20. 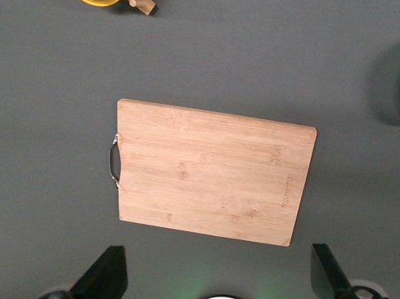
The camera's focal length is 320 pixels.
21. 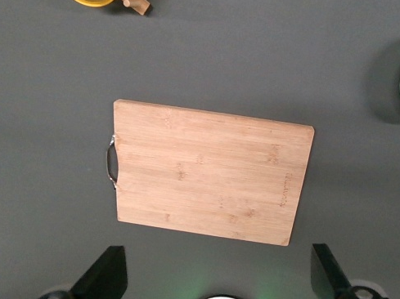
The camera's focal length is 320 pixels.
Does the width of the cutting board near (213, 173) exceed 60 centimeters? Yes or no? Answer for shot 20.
no
